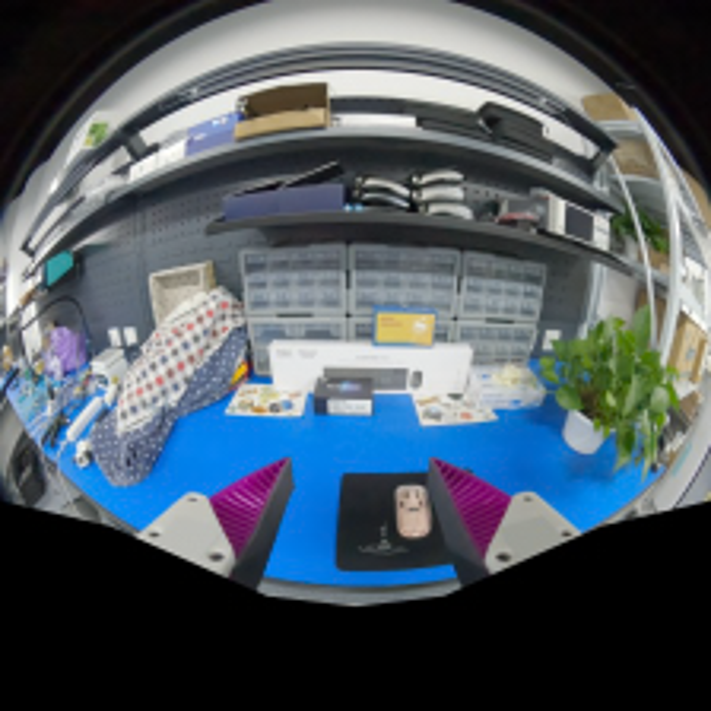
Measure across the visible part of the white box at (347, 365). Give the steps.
True span ≈ 53.7 cm
Opposite edges: (270, 364), (467, 369)
Apparent span = √((467 - 270)² + (369 - 364)²) = 197 px
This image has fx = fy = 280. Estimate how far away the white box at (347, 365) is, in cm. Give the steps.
Depth = focal length · true span / apparent span = 280 · 53.7 / 197 = 76.3 cm
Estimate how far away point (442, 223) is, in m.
0.496
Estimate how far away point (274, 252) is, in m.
0.663
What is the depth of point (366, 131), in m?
0.482
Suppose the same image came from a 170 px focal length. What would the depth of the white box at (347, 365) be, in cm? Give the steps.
Depth = focal length · true span / apparent span = 170 · 53.7 / 197 = 46.3 cm
